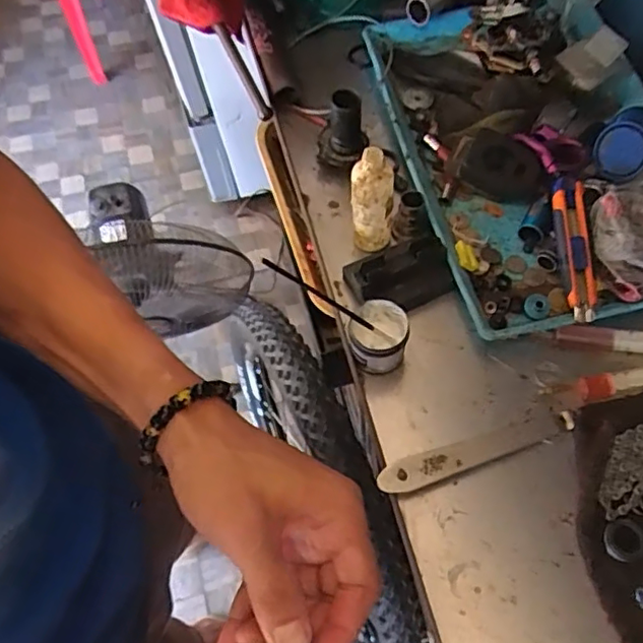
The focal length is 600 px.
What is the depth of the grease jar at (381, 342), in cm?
55.6
